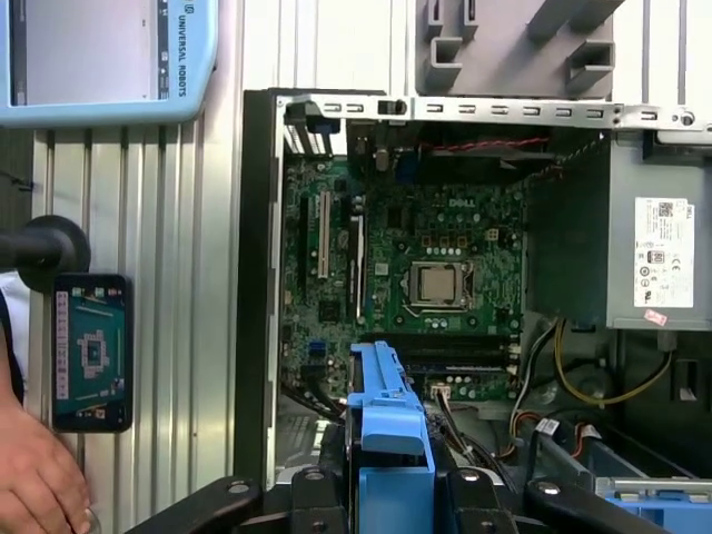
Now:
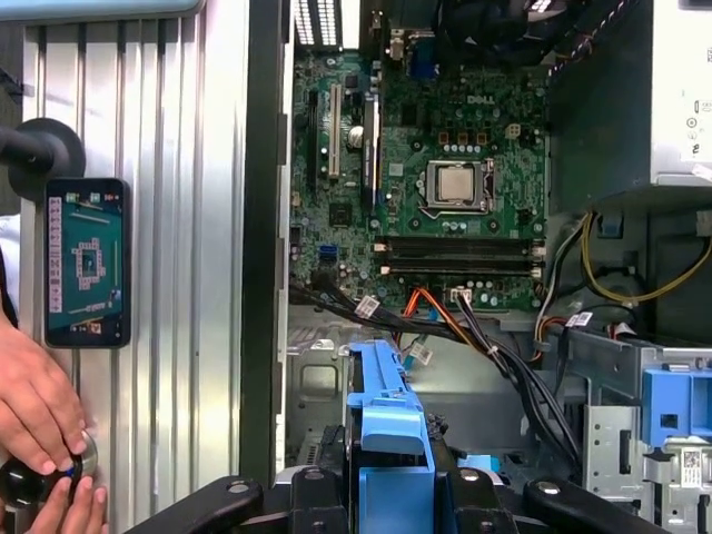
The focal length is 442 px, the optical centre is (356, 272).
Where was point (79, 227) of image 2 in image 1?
[84, 319]
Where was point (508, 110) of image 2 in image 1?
[488, 213]
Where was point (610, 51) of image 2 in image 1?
[576, 185]
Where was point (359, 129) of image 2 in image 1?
[347, 233]
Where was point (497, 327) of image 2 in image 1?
[476, 416]
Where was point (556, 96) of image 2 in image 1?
[534, 198]
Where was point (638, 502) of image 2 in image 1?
out of view
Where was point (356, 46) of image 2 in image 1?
[344, 152]
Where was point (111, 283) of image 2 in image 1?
[115, 372]
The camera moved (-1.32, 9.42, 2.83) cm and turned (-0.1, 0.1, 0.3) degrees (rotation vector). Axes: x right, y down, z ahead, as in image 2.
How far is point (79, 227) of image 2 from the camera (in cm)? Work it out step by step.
Same point in image 1: (84, 319)
Lens distortion: small
Corrected for the turn = (84, 319) rotated by (0.1, -0.1, -0.3) degrees = (83, 320)
Shift in y = 320 − 227 = 93 px
Pixels from centre = 320 − 272 = 48 px
Depth = (focal length × move down − pixels from centre × move ahead) / shift = (442 × 9.42 − 48 × 2.83) / 93 = (4163.64 − 135.84) / 93 = 4027.8 / 93 = 43.3 cm
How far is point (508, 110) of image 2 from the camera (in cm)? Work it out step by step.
Same point in image 1: (488, 213)
Lens distortion: small
Corrected for the turn = (488, 213) rotated by (0.1, -0.1, -0.3) degrees = (487, 212)
Shift in y = 212 − 110 = 102 px
Pixels from centre = 212 − 272 = -60 px
Depth = (focal length × move down − pixels from centre × move ahead) / shift = (442 × 9.42 − (-60) × 2.83) / 102 = (4163.64 − (-169.8)) / 102 = 4333.44 / 102 = 42.5 cm
